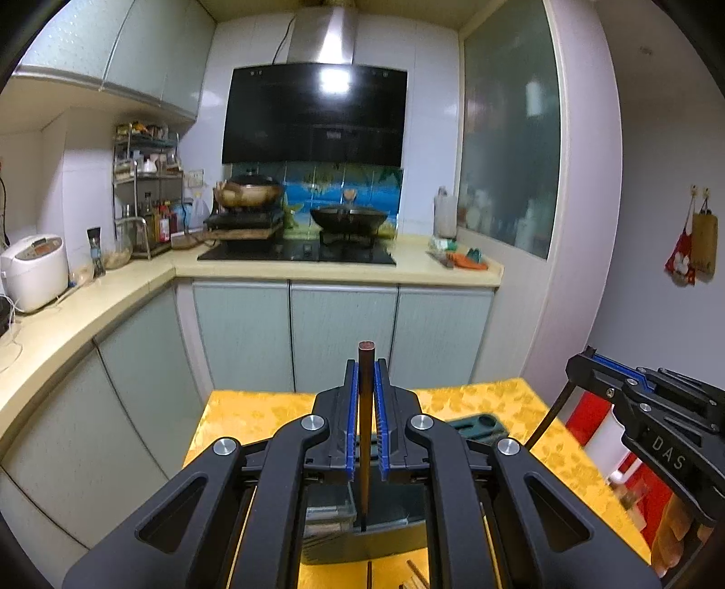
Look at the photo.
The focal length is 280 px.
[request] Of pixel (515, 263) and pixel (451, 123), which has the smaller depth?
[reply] Pixel (515, 263).
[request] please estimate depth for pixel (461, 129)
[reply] Roughly 121.3 centimeters.
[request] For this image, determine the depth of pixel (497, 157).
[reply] Roughly 94.0 centimeters.
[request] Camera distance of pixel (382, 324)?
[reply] Roughly 98.4 centimeters.
